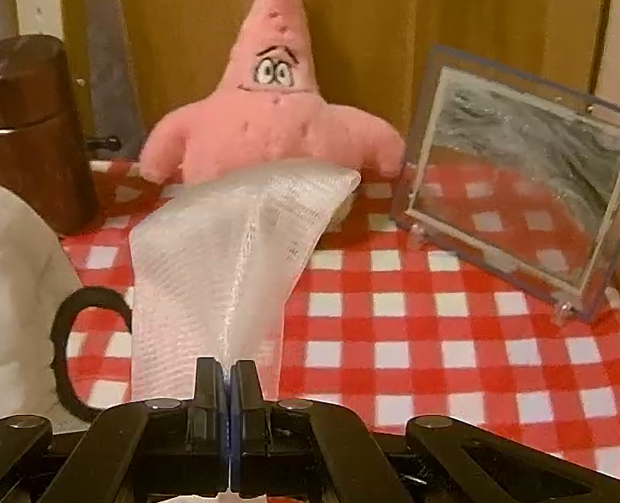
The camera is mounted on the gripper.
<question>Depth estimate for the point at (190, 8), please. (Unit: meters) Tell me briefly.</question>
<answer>0.594 m or so.</answer>
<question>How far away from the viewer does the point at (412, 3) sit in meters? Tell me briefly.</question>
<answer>0.577 m or so.</answer>
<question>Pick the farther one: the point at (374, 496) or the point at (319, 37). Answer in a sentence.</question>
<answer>The point at (319, 37) is more distant.</answer>
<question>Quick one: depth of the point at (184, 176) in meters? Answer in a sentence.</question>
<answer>I'd say 0.571 m.</answer>
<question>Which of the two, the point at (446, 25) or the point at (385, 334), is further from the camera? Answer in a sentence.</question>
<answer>It would be the point at (446, 25).</answer>
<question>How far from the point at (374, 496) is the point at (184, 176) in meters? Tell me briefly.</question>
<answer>Roughly 0.525 m.</answer>
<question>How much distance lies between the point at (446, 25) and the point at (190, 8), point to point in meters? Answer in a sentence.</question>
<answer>I get 0.256 m.</answer>
